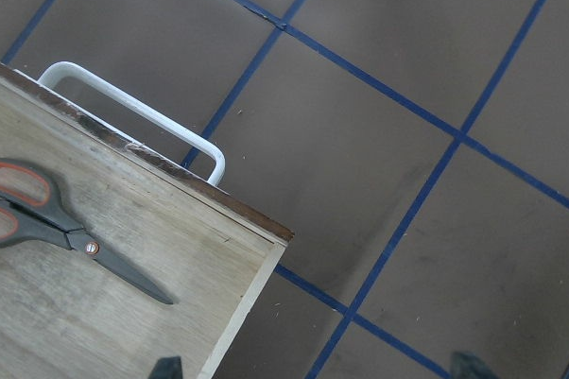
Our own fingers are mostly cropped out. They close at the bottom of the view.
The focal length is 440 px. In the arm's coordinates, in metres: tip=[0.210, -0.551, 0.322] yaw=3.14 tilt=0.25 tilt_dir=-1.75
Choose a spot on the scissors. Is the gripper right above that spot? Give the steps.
Scissors: at (34, 215)
Going straight down, the gripper lands at: (282, 302)
Offset right in the picture ≈ -0.208 m
Offset up in the picture ≈ 0.086 m
Picture right, in the arm's axes = (cos(yaw), sin(yaw)) = (cos(3.14), sin(3.14)) = (-1.000, 0.002)
Picture up, in the arm's axes = (-sin(yaw), cos(yaw)) = (-0.002, -1.000)
Move = offset right * picture right + offset up * picture up = -0.208 * (-1.000, 0.002) + 0.086 * (-0.002, -1.000) = (0.208, -0.086) m
New position = tip + move = (0.210, -0.551) + (0.208, -0.086) = (0.418, -0.637) m
Length of the move = sqrt(0.208^2 + (-0.086)^2) = 0.225 m
Lined up (within 0.02 m)? 0.225 >= 0.02, so no
